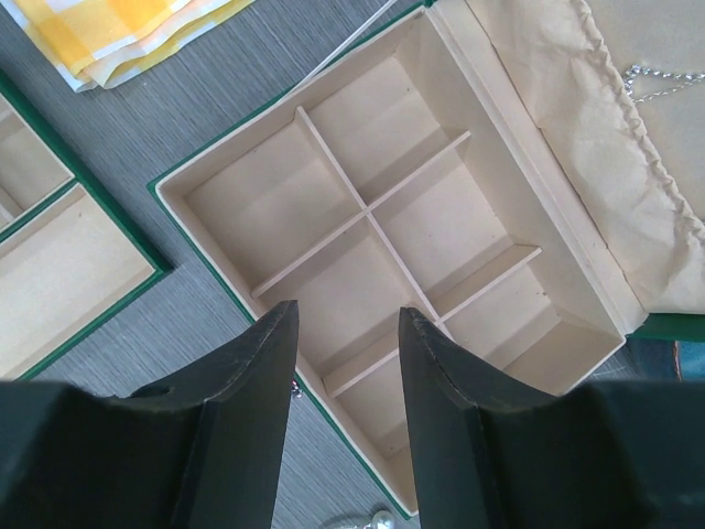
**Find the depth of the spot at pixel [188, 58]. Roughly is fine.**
10 inches

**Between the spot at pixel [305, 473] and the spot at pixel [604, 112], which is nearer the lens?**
the spot at pixel [604, 112]

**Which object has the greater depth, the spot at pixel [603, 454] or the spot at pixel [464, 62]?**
the spot at pixel [464, 62]

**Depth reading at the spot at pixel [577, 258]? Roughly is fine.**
10 inches

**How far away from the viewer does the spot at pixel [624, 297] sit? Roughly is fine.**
10 inches

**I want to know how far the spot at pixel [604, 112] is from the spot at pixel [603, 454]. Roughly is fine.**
8 inches

